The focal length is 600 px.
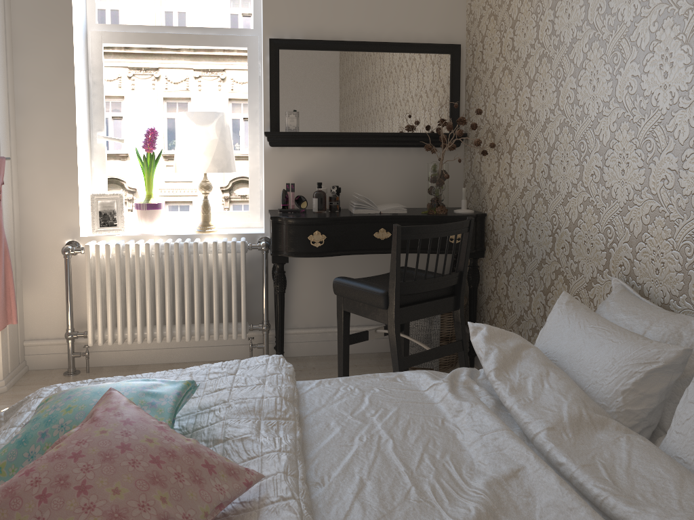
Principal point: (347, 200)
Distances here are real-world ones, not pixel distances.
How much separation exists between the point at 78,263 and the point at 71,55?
106 centimetres

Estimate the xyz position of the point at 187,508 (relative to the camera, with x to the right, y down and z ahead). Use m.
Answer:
(-0.25, 0.48, 0.92)

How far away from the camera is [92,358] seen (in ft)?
10.3

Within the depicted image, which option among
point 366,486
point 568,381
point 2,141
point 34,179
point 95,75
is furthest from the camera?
point 95,75

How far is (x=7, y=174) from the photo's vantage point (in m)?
2.91

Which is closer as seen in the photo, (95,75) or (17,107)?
(17,107)

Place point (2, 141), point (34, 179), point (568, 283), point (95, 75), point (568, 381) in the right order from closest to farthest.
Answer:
1. point (568, 381)
2. point (568, 283)
3. point (2, 141)
4. point (34, 179)
5. point (95, 75)

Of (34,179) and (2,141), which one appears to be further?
(34,179)

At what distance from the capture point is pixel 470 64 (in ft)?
10.7

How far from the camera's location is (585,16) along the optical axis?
215 centimetres

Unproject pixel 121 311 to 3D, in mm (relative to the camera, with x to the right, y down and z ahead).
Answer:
(-1136, 565, 3015)

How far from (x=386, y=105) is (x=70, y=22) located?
1682 millimetres

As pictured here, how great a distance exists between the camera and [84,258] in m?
3.12

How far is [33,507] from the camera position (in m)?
0.87

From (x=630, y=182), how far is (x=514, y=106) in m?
0.92

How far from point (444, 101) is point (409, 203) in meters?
0.61

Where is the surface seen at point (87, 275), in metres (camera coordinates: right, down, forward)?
(-1.29, 0.38, 2.97)

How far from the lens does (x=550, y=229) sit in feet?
7.91

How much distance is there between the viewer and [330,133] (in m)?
3.20

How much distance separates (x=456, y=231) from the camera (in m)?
2.47

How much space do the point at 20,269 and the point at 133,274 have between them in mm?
572

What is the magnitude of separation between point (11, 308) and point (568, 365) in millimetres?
2511

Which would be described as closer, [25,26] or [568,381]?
[568,381]
